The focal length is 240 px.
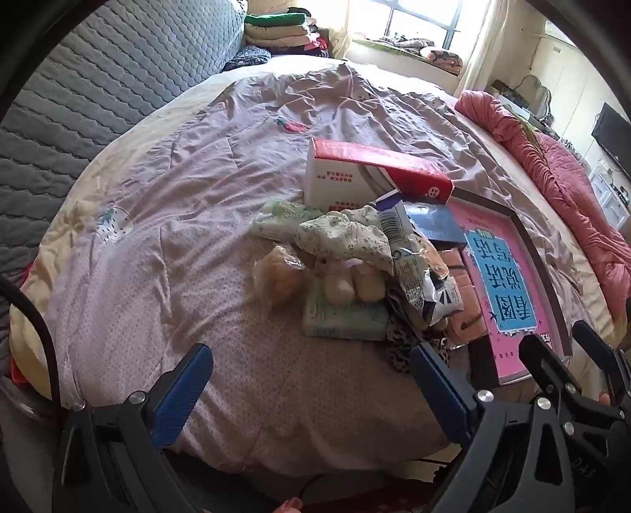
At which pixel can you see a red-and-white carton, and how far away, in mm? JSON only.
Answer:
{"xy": [371, 174], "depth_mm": 241}

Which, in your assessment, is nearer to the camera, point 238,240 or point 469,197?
point 238,240

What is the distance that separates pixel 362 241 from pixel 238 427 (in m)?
0.172

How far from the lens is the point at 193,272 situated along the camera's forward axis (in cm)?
22.0

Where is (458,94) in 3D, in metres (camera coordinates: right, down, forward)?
(1.765, -2.211, 1.909)

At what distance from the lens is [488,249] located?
0.304m

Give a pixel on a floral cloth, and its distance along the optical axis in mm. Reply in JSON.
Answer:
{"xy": [347, 233], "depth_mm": 158}

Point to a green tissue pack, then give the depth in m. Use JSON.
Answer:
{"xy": [343, 320], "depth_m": 0.197}

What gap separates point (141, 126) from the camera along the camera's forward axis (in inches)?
15.45

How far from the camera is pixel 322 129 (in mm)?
434

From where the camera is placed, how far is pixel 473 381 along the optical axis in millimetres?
199

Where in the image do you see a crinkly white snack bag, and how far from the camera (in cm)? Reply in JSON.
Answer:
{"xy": [418, 268], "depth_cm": 17.3}

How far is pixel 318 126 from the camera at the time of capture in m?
0.444

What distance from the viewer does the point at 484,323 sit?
7.40 inches

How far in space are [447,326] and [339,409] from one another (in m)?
0.120

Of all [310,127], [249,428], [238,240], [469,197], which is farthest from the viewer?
[310,127]

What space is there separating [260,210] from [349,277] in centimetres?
13.5

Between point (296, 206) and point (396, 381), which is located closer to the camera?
point (396, 381)

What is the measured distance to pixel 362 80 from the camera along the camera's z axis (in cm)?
58.2

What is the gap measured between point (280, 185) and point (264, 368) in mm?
238

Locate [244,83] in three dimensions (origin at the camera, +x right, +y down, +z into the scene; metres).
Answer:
(-0.182, -0.512, 0.475)
